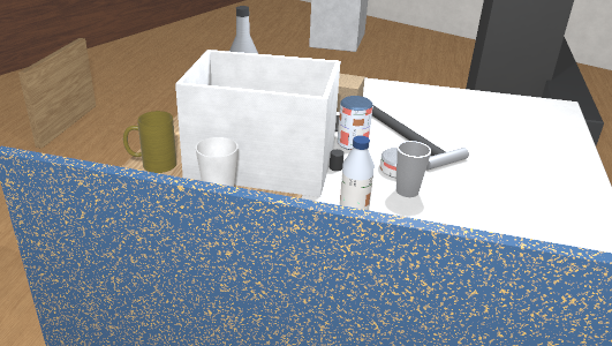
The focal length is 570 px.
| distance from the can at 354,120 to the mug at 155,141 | 44.8 centimeters |
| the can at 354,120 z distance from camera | 130.0 centimeters |
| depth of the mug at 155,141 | 118.0 centimeters |
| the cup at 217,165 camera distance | 108.0 centimeters |
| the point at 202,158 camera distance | 107.8 centimeters |
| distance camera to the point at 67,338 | 97.8 centimeters |
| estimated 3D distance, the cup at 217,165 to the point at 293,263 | 37.8 centimeters |
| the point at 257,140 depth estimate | 112.9 centimeters |
